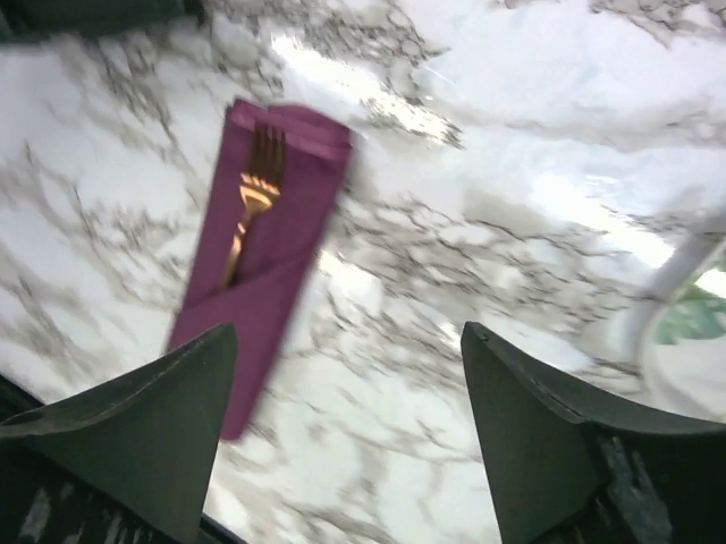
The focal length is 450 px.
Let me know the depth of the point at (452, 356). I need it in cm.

30.8 cm.

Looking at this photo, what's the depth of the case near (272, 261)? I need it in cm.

30.9 cm.

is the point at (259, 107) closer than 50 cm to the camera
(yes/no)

Yes.

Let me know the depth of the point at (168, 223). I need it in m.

0.336 m.

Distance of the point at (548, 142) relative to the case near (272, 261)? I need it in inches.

7.6 in.

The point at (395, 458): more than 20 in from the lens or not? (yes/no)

No.

